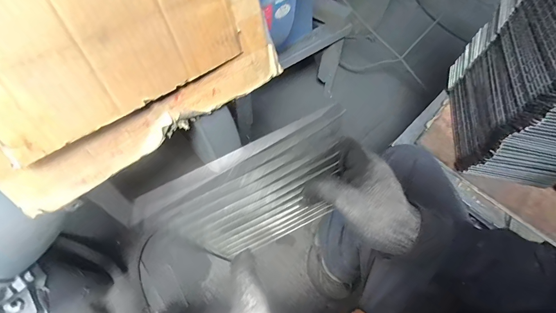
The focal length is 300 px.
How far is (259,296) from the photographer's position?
0.262 m

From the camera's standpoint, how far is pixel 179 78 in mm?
365

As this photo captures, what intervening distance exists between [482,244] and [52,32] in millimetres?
503

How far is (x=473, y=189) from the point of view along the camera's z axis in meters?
0.642

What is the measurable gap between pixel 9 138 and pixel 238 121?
0.869 metres

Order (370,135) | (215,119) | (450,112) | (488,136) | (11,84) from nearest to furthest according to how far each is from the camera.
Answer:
(11,84)
(215,119)
(488,136)
(450,112)
(370,135)

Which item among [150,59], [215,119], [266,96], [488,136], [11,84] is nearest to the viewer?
[11,84]

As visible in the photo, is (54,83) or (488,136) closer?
(54,83)

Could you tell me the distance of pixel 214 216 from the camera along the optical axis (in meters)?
0.311

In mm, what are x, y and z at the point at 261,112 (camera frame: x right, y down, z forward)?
(-64, -172, 1193)

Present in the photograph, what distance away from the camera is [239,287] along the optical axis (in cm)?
26.0

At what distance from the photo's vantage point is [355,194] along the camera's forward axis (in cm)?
32.5

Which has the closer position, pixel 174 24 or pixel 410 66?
pixel 174 24

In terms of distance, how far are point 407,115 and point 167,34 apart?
1.296 meters

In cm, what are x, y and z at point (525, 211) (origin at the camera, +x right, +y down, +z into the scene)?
(50.2, 11.1, 61.8)

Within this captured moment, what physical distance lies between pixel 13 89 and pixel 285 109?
3.451ft

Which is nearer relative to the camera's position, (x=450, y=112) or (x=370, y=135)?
(x=450, y=112)

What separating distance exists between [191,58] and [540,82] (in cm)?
52.2

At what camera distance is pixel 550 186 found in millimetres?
638

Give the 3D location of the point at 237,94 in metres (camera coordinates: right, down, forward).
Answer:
(-0.058, -0.088, 0.433)

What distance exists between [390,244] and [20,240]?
1.555 feet

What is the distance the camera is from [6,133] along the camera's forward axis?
0.280 meters

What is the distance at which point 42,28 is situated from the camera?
0.894 ft
